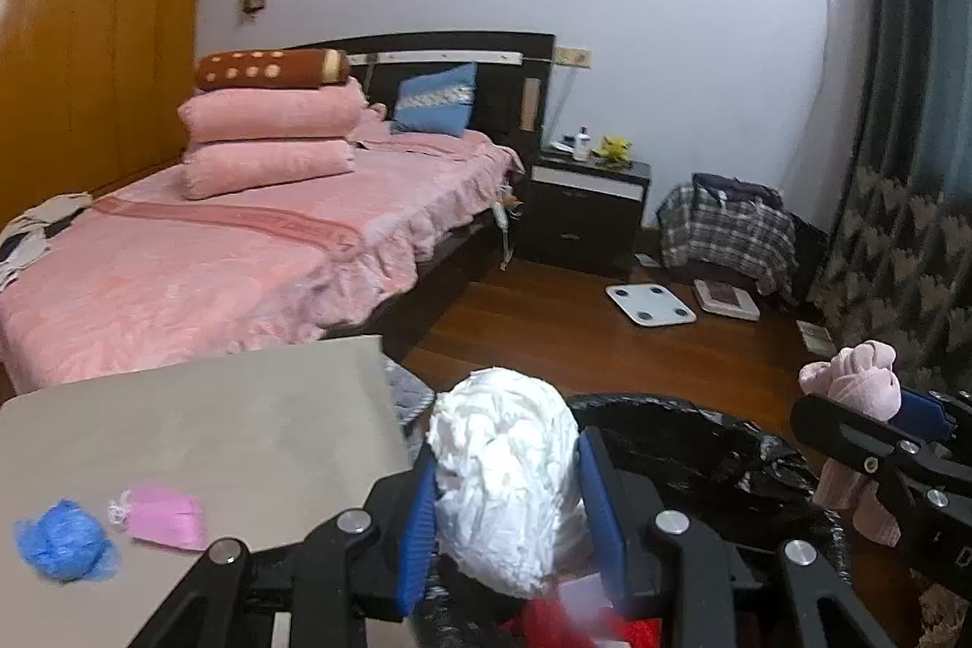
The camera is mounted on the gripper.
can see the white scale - Yes
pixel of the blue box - Not in the image
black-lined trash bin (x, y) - [710, 436]
